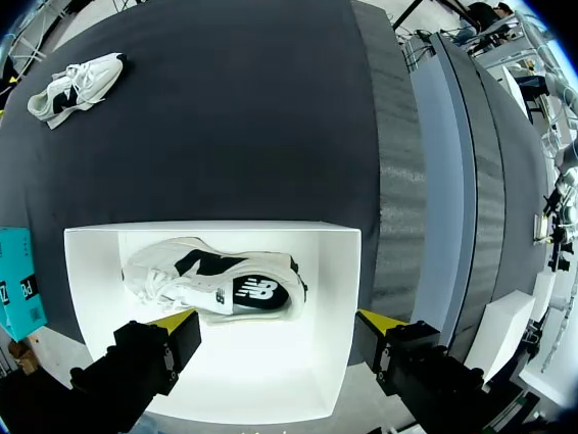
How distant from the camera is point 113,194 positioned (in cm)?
30.1

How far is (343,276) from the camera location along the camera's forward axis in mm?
258

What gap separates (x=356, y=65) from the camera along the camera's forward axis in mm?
366

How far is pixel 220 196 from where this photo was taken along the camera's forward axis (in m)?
0.334

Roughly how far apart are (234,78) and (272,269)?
33.9cm

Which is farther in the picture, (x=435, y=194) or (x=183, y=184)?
(x=435, y=194)

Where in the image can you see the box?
(85, 289)

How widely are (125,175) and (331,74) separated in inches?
17.18

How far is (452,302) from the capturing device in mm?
491

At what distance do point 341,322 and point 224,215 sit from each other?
238 millimetres

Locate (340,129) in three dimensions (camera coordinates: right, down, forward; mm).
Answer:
(94, -160, 362)

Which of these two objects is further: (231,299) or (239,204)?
(239,204)

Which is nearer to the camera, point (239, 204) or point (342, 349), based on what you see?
point (342, 349)

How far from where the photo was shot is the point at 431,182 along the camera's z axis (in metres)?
0.405

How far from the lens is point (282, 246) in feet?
1.150

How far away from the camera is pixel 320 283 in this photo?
351 mm

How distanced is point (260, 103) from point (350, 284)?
12.54 inches

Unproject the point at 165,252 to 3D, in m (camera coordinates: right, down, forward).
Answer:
(-0.182, 0.051, 0.280)
